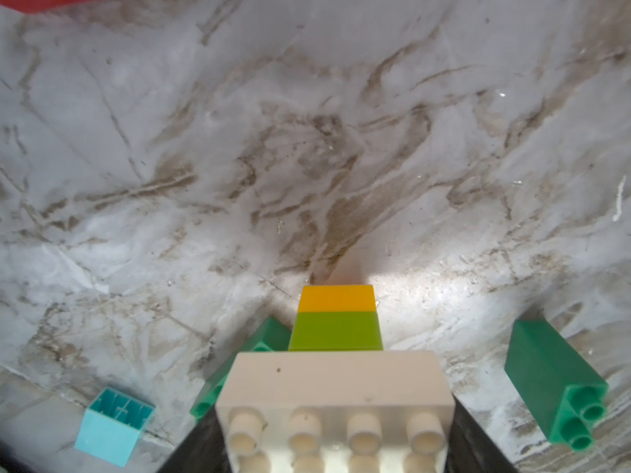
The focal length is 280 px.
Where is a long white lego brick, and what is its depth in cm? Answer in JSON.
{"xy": [326, 417], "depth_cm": 7.4}
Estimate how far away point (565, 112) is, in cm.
10.7
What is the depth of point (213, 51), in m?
0.105
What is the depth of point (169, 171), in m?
0.121
